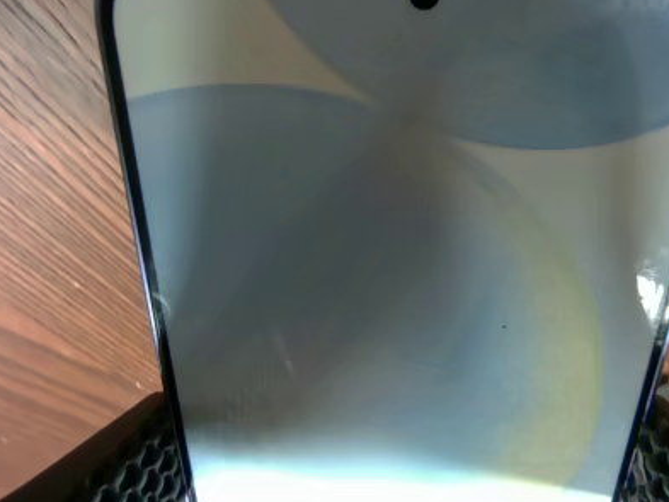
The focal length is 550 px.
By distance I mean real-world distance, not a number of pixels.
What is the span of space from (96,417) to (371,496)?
203 millimetres

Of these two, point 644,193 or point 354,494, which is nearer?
point 644,193

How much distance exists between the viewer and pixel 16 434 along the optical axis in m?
0.270

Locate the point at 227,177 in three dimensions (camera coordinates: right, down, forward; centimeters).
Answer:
(-1.4, -0.9, 7.3)

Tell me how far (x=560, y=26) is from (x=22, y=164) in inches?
5.99

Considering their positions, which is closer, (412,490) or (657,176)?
(657,176)

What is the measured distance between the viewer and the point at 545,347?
77 mm

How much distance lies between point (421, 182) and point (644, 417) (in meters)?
0.050

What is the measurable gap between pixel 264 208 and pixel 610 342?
5.2 cm

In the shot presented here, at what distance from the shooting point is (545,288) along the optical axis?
7.3 cm

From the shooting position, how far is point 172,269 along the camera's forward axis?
79mm

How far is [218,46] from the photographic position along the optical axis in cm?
6.6

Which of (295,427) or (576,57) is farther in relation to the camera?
(295,427)

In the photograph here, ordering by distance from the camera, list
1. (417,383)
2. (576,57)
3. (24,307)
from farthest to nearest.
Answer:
(24,307), (417,383), (576,57)

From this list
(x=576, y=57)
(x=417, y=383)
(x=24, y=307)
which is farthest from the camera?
(x=24, y=307)

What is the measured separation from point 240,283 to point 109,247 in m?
0.121

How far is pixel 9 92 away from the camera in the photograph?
146 mm

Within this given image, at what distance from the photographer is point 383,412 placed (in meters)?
0.086

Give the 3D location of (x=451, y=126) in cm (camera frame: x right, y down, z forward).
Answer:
(1.4, -1.5, 6.6)

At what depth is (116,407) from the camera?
254mm

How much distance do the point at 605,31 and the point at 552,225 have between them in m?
0.024

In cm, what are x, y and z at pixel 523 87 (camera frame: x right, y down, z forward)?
(2.2, -1.9, 6.2)

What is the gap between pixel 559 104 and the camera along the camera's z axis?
0.062 m
